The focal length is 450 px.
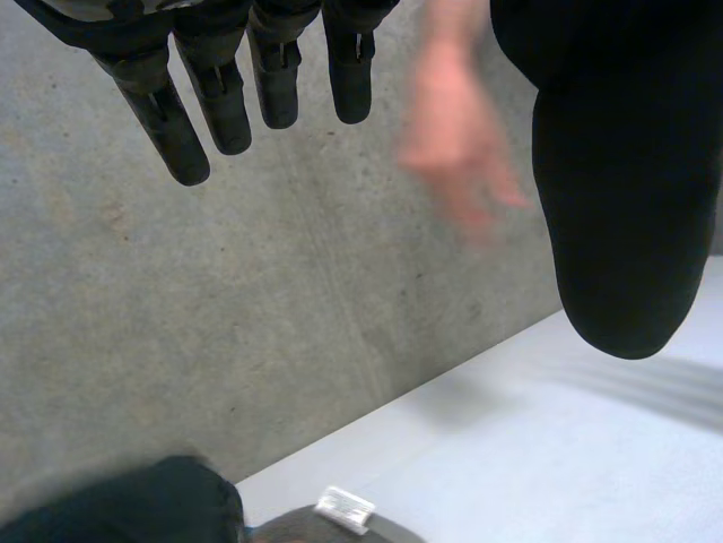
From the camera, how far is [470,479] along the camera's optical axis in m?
0.45

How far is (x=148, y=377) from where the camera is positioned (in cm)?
59.6

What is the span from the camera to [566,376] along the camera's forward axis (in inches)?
22.61

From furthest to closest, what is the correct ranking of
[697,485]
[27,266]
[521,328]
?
[521,328] → [27,266] → [697,485]

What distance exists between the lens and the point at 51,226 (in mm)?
556

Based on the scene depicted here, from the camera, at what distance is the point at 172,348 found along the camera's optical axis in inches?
23.84

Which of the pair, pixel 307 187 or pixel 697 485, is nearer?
pixel 697 485

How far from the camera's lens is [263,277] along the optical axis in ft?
2.12

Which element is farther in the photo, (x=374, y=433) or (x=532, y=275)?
(x=532, y=275)

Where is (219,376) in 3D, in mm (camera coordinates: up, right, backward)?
(-143, -202, -627)

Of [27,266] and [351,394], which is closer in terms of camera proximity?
[27,266]

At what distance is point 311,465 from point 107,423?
27.4 cm

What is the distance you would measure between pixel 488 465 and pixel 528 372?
0.682 ft

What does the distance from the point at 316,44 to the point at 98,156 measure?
1.146ft

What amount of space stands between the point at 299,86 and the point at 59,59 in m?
0.31

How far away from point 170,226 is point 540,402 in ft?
1.74

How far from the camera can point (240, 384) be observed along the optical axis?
63.6 cm

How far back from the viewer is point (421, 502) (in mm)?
438

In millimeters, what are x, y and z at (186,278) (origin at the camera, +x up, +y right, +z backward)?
(-5, -242, -611)

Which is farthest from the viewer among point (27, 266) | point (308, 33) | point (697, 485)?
point (308, 33)

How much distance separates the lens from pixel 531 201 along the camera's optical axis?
802mm

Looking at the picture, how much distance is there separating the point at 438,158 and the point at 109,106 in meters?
0.46

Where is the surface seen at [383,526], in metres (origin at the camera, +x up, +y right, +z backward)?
(-0.243, 0.020, -0.426)
